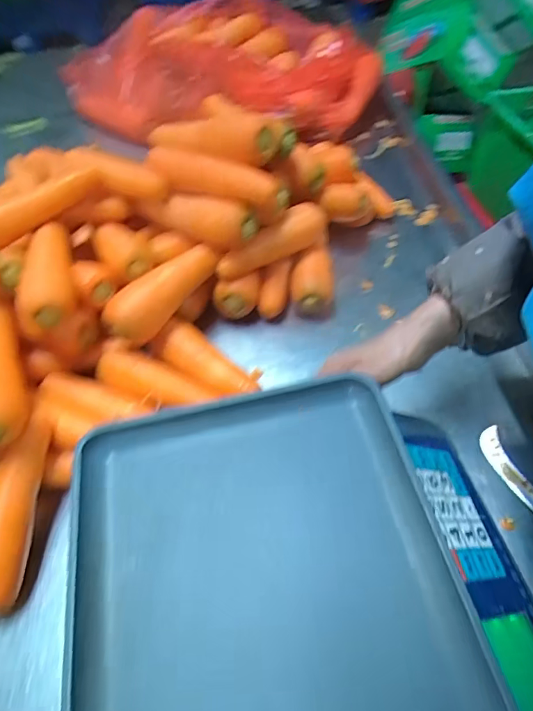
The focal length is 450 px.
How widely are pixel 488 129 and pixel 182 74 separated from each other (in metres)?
0.888

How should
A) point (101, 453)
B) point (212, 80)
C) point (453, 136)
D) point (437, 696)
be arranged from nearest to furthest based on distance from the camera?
1. point (437, 696)
2. point (101, 453)
3. point (212, 80)
4. point (453, 136)

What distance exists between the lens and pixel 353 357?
1.271ft

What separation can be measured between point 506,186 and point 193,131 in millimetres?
1186

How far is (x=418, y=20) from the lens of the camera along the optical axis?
1.248 m

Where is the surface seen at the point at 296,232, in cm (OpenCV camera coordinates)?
(3.7, -15.2, 56.2)

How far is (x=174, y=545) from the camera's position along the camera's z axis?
310 millimetres

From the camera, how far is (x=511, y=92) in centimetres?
123.3

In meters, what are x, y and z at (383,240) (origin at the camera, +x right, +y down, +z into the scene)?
(0.173, -0.170, 0.666)

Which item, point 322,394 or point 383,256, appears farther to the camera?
point 383,256

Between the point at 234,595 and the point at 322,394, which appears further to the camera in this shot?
the point at 322,394

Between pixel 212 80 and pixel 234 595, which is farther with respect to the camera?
pixel 212 80

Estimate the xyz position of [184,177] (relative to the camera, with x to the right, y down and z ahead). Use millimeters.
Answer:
(-95, -207, 530)

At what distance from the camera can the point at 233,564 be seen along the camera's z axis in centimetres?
30.9

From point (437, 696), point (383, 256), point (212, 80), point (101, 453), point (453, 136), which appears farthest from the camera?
point (453, 136)

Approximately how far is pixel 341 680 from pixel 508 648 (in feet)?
0.417

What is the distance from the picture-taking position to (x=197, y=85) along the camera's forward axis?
0.759 metres

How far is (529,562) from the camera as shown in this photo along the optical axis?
15.68 inches

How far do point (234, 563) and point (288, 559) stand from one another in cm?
3.7

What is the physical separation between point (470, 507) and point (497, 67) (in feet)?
4.435

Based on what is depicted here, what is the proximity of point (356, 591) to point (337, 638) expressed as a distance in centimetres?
3.1

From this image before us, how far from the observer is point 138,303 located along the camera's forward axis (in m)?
0.503

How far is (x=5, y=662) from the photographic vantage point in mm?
381
